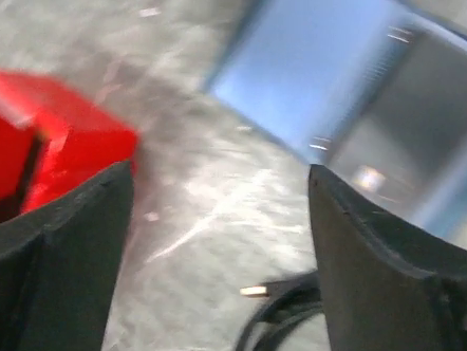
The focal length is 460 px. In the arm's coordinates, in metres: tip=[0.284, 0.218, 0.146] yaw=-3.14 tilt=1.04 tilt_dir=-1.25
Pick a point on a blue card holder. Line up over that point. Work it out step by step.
Blue card holder: pixel (318, 49)
Going straight down, the gripper lands at: (330, 166)
Offset right in the picture ≈ 0.002 m
Offset up in the picture ≈ 0.062 m
Picture right, in the arm's axes = (cos(yaw), sin(yaw)) = (cos(-3.14), sin(-3.14)) = (-1.000, -0.002)
Picture up, in the arm's axes = (-sin(yaw), cos(yaw)) = (0.002, -1.000)
Move = offset right × picture right + offset up × picture up = 0.002 × (-1.000, -0.002) + 0.062 × (0.002, -1.000) = (-0.002, -0.062) m
New position = tip + move = (0.284, 0.218) + (-0.002, -0.062) = (0.282, 0.156) m
Distance to move = √((-0.002)² + (-0.062)²) = 0.062 m
Lined up before moving (within 0.02 m)? 0.062 ≥ 0.02, so no
